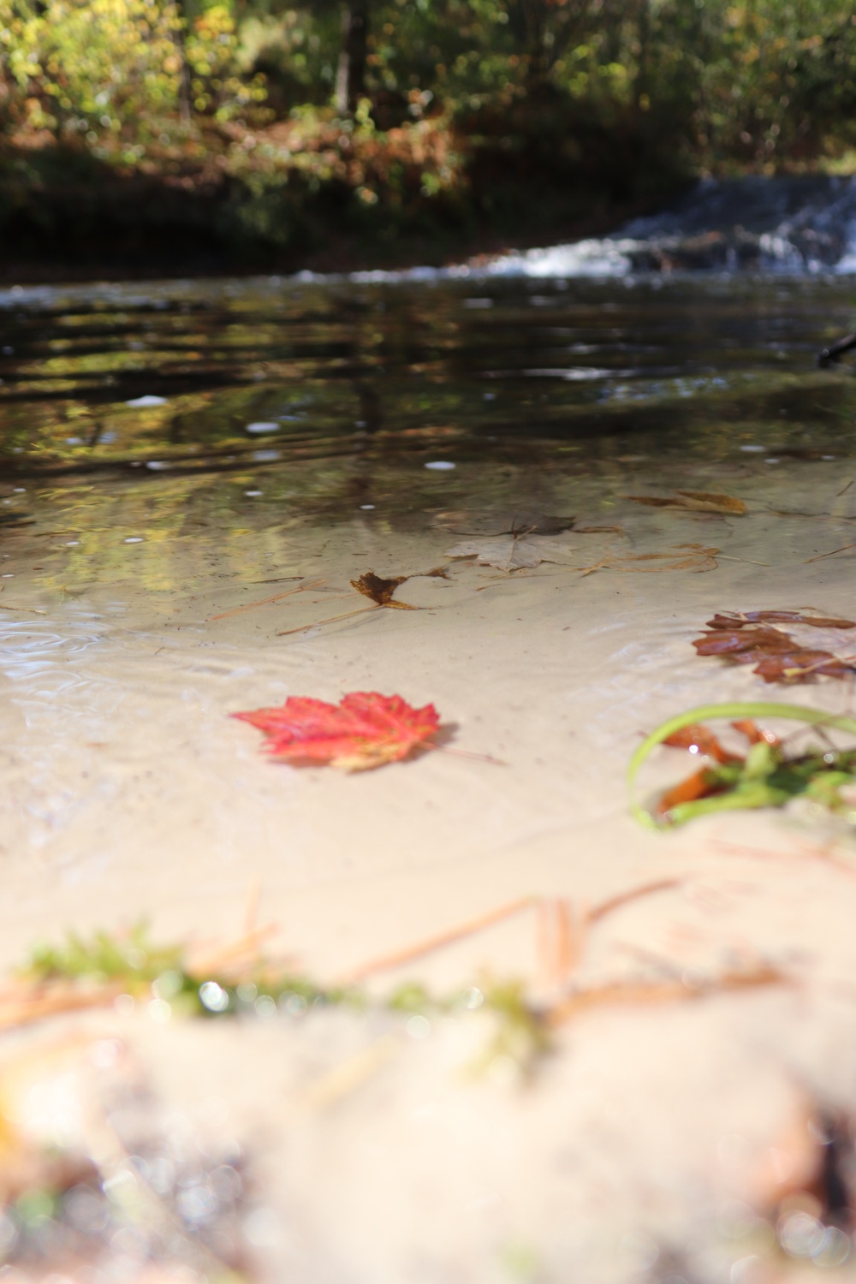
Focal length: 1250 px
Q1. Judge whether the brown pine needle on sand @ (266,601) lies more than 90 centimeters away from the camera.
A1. no

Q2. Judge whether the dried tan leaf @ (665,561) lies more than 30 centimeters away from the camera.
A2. yes

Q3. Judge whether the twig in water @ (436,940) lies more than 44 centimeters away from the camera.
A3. no

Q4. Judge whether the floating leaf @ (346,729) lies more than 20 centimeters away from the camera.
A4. yes

